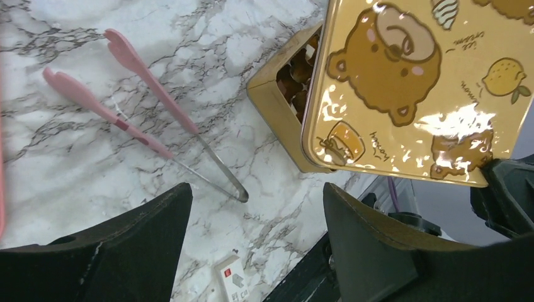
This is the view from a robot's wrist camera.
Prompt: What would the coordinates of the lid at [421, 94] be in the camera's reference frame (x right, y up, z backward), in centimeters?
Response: (11.1, 4.4, -19.8)

